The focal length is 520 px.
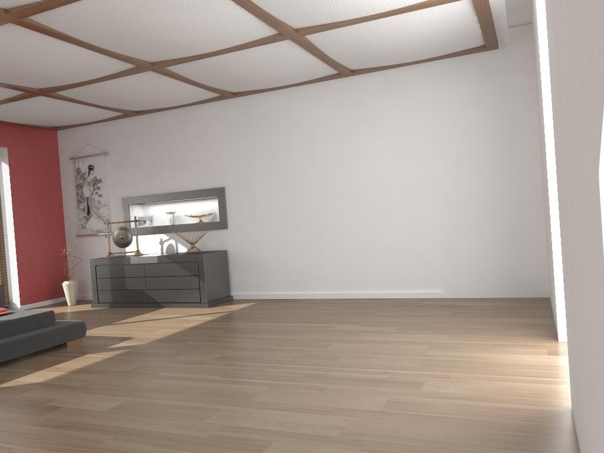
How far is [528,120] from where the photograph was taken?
4.98 m

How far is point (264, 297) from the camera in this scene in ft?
20.3

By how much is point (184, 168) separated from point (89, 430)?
4.49 m

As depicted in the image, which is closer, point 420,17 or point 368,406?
point 368,406

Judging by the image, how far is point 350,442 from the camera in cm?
213

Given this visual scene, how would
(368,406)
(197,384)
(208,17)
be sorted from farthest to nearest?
(208,17) > (197,384) > (368,406)

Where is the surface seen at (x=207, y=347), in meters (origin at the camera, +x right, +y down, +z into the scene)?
(-0.72, 0.92, 3.97)

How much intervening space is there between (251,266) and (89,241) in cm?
257

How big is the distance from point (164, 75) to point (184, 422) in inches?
137

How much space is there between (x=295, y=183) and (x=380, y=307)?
1.76m

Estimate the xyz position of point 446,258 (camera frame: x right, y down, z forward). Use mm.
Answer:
(1473, 322, 5342)

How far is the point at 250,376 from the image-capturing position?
3.13m

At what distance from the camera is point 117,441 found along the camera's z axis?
7.58 ft

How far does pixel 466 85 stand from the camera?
519 cm

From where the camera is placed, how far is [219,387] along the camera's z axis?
296cm

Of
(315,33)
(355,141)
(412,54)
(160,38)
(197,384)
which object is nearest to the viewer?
(197,384)

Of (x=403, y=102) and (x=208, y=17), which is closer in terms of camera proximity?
(x=208, y=17)

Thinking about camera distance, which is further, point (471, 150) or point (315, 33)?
point (471, 150)

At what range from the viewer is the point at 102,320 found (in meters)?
5.52

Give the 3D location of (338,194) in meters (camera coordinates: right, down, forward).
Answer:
(0.40, -0.36, 5.78)

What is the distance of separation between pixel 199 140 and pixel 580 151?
18.7 feet

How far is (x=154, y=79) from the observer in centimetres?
505

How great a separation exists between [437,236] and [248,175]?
2.31m
